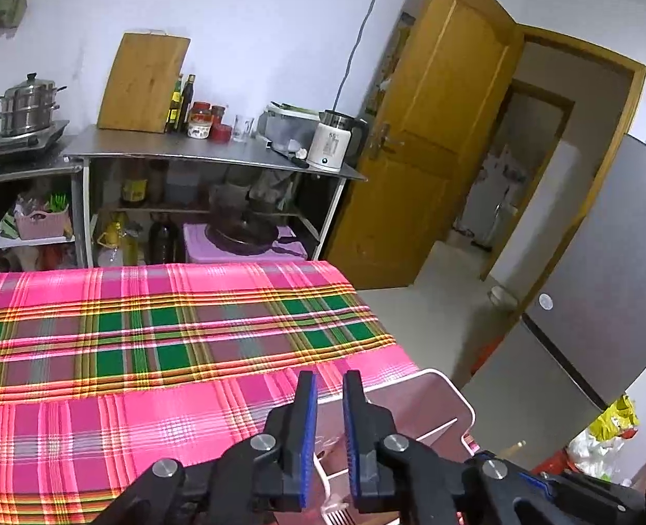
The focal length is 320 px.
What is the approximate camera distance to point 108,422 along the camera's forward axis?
9.51 inches

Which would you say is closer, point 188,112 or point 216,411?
point 216,411

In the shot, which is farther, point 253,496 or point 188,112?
point 188,112

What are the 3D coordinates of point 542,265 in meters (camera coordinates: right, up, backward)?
(1.959, 0.022, -2.383)

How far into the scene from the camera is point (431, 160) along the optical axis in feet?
5.287

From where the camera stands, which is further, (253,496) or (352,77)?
(352,77)

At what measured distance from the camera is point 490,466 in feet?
0.190

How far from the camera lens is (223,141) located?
127.2 cm

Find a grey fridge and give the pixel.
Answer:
[623,272]

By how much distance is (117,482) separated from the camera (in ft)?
0.638

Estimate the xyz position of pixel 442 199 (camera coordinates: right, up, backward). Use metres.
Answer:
(0.724, 0.397, -1.848)

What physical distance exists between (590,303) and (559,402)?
358mm

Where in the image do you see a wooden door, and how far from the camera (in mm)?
[436,153], 1592 mm

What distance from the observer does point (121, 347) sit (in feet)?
1.066

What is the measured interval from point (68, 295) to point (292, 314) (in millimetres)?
355

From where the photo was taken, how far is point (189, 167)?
131.4cm

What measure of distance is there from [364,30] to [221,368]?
173.1cm

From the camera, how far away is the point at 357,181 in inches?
57.68

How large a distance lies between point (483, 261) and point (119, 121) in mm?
3613
